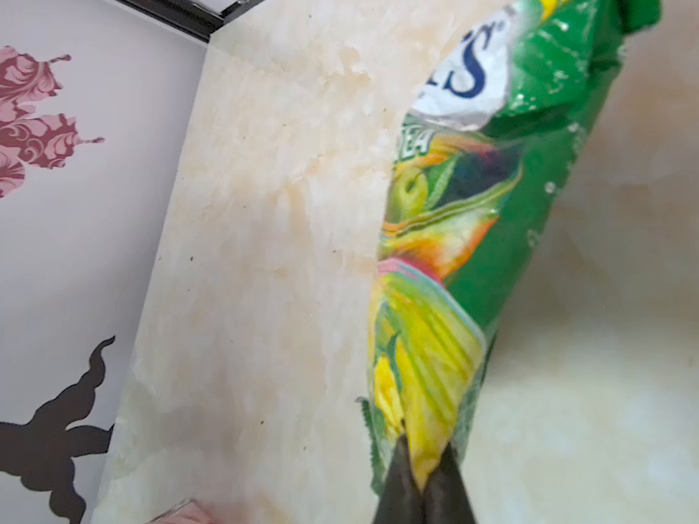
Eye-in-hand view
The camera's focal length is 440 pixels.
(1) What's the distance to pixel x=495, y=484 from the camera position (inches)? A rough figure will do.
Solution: About 6 inches.
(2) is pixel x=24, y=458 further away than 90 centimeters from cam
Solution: Nope.
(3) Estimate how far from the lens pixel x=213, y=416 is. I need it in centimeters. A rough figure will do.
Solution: About 37 centimeters.
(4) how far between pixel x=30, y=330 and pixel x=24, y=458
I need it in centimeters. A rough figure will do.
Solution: About 14 centimeters.
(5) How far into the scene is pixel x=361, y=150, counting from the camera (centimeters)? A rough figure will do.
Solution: About 26 centimeters.
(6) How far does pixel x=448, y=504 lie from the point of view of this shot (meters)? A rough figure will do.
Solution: About 0.07 meters.
